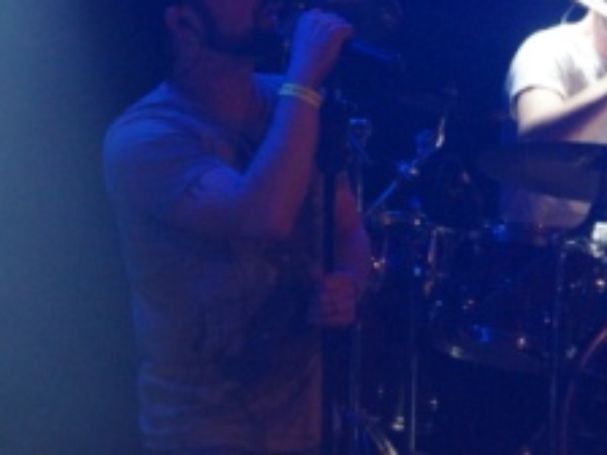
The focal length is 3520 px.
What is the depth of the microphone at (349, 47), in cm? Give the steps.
Edge pixels: (279, 33), (400, 56)
Real span across the view ≈ 20.6 cm
Span in pixels = √((400 - 279)² + (56 - 33)²) = 123 px
Depth = focal length × real span / span in pixels = 3520 × 20.6 / 123 = 589.5 cm
